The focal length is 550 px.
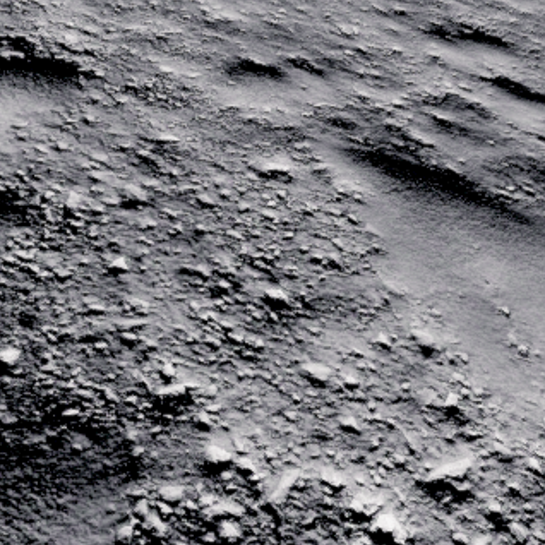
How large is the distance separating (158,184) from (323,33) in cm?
244

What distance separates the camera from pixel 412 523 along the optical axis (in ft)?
5.76

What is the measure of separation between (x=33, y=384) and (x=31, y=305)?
31 cm

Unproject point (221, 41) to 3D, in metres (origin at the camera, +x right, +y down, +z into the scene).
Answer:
(-0.35, -1.62, 3.67)

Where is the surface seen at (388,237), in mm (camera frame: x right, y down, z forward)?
(565, -184, 2633)

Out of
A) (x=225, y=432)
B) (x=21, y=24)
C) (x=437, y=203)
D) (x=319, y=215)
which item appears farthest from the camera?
(x=21, y=24)

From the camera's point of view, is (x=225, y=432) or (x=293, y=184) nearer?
(x=225, y=432)

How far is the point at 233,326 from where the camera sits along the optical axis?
6.87ft

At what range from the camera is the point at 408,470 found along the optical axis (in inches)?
73.5

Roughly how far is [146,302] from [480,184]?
2103 mm

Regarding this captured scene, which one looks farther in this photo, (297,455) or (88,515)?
(297,455)

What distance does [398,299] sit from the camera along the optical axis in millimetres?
2371

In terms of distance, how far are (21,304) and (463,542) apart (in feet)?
5.31

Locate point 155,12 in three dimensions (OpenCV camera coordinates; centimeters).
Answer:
(-84, -187, 375)

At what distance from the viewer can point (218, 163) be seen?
2729 mm

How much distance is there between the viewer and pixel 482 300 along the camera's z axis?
97.6 inches

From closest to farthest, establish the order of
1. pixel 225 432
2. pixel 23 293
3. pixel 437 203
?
pixel 225 432 < pixel 23 293 < pixel 437 203

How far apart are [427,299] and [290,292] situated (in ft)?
2.05

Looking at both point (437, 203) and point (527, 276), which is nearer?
point (527, 276)

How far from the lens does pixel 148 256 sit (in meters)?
2.23

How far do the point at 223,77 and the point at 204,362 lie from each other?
6.73 feet

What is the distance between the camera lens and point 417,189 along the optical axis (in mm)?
2966

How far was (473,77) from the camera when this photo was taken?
426cm
